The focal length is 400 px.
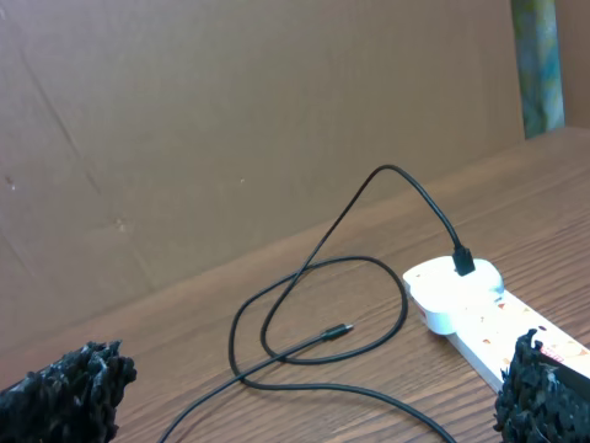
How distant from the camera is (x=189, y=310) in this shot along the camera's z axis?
1.795 feet

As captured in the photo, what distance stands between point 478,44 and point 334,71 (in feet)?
0.764

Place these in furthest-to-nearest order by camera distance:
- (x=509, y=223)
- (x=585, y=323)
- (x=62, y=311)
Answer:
(x=62, y=311)
(x=509, y=223)
(x=585, y=323)

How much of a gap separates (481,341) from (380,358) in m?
0.090

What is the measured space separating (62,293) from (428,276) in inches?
21.81

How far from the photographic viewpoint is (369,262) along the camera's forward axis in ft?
1.619

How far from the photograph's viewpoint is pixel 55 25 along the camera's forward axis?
514 mm

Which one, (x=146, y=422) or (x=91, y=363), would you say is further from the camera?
(x=146, y=422)

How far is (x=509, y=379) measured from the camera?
9.2cm

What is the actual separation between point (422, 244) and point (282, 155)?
0.822 ft

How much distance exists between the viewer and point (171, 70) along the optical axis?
21.65 inches

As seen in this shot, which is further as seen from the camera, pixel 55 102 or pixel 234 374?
pixel 55 102

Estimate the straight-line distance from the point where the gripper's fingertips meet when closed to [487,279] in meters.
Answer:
0.256

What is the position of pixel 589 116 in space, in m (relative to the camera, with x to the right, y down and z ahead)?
(0.467, -0.167, 0.601)

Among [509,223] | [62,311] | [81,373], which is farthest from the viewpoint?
[62,311]

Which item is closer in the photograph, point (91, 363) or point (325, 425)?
point (91, 363)

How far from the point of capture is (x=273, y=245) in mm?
640

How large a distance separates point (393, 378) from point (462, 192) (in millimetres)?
345

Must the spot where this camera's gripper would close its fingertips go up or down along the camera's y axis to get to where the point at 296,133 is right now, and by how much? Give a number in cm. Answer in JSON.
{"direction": "up", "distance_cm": 16.7}

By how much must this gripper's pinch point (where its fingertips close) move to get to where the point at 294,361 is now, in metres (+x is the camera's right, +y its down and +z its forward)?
(-0.005, 0.099, 0.286)

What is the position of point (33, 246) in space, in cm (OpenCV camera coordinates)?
(-38.0, 3.7, 59.8)

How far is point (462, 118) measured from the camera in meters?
0.634

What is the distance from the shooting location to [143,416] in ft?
1.290

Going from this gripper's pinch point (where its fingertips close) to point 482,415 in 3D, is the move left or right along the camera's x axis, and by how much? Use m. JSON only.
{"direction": "right", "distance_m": 0.124}

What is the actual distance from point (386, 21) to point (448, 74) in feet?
0.419

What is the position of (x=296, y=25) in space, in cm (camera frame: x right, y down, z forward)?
(0.3, -27.3, 55.3)

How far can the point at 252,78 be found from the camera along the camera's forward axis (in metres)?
0.567
